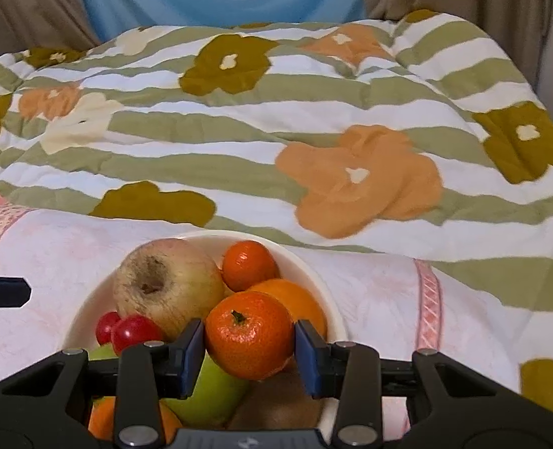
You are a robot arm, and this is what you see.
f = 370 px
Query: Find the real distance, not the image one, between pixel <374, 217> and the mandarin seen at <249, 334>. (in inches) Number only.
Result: 17.9
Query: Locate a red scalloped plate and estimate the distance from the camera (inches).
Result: Not in view
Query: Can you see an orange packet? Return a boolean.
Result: False
